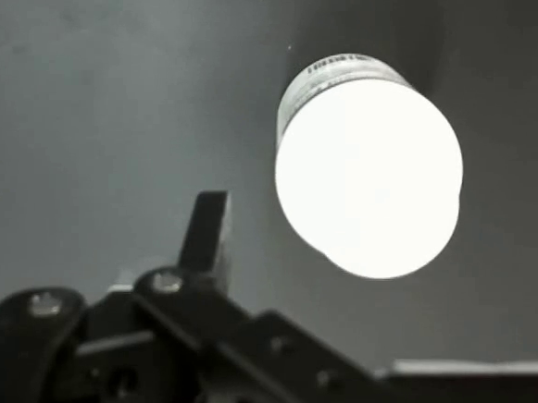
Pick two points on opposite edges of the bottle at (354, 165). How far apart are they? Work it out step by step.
Real size ≈ 5.3 cm
Endpoints: (275, 163), (463, 170)
Size in the image = √((463 − 275)² + (170 − 163)²) = 188 px
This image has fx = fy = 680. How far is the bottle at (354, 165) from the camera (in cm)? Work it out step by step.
Distance from the camera = focal length × real size ÷ size in the image = 680 × 5.3 ÷ 188 = 19.2 cm
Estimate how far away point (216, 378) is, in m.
0.093
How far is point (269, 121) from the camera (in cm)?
26.8
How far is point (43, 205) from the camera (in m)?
0.277
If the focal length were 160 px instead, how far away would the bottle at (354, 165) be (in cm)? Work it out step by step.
Distance from the camera = focal length × real size ÷ size in the image = 160 × 5.3 ÷ 188 = 4.5 cm
